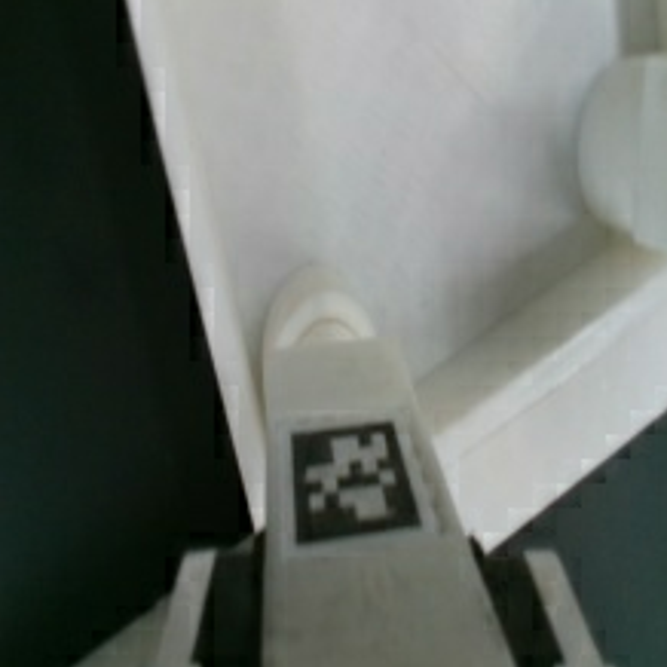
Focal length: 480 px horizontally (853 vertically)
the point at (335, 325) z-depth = 0.13 m
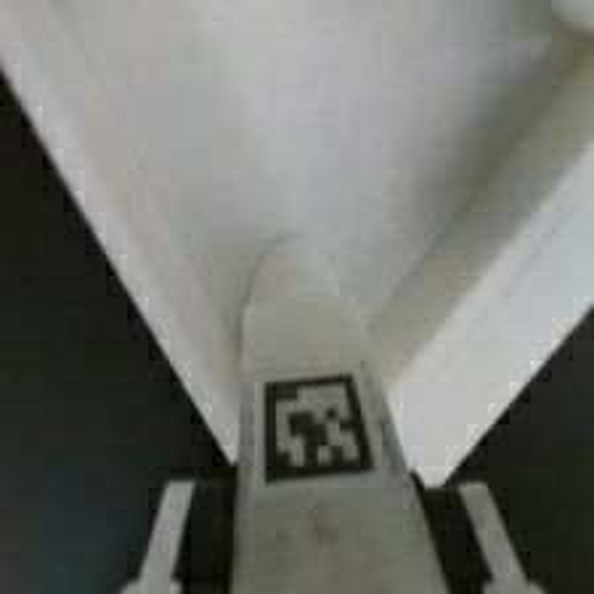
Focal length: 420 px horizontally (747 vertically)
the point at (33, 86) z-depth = 0.10 m
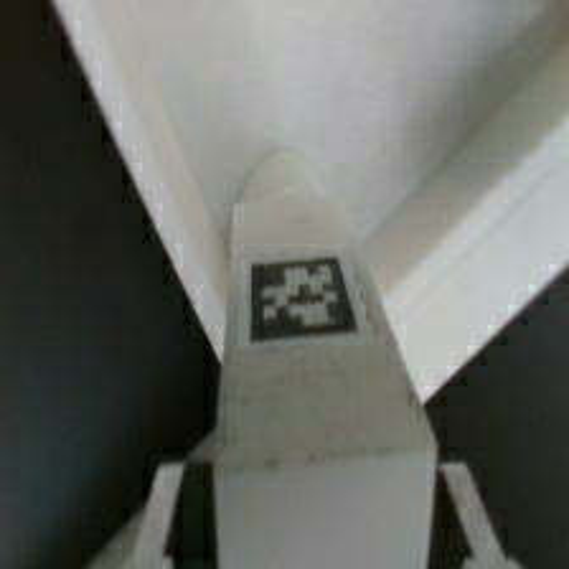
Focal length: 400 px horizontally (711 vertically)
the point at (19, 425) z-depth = 0.16 m
